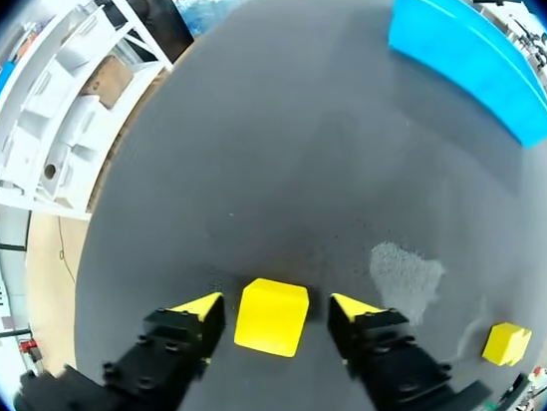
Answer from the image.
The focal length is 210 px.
real distance the spot at (303, 86) to the yellow cube @ (270, 315): 0.153 m
the yellow cube @ (270, 315) or the spot at (260, 155) farther away: the spot at (260, 155)
proximity winner the spot at (436, 320) vs the spot at (303, 86): the spot at (436, 320)
the spot at (434, 316) to the spot at (260, 155) straight line: 0.164 m
the spot at (436, 320) ↔ the spot at (209, 347) distance: 0.146 m
more remote of the spot at (202, 127) and the spot at (424, 201): the spot at (202, 127)
sensor-to-spot at (434, 316) distance: 0.096 m
